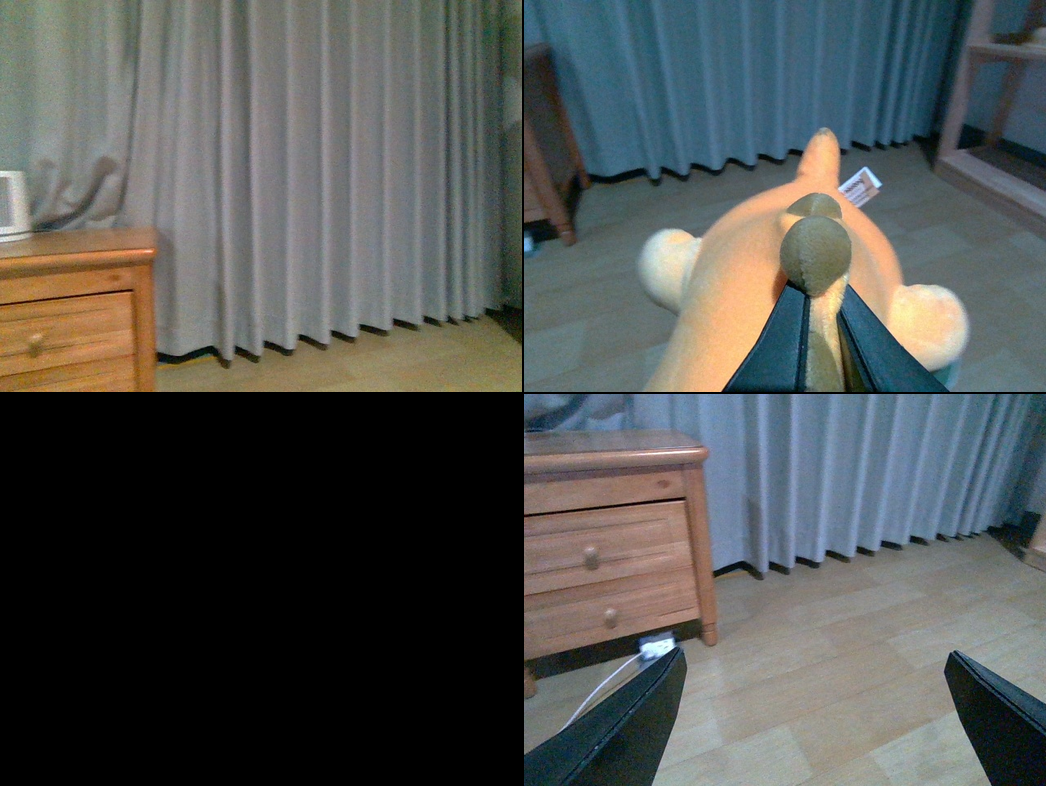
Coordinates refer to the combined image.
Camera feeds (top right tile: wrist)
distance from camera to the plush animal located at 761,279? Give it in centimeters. About 10.3 centimetres from the camera.
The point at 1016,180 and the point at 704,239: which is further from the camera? I'd go with the point at 1016,180.
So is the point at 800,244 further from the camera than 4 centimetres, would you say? Yes.
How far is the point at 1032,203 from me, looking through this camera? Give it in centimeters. About 100.5 centimetres.
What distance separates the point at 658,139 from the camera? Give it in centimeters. About 124.3 centimetres.
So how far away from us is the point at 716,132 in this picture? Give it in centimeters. Approximately 124.2 centimetres.
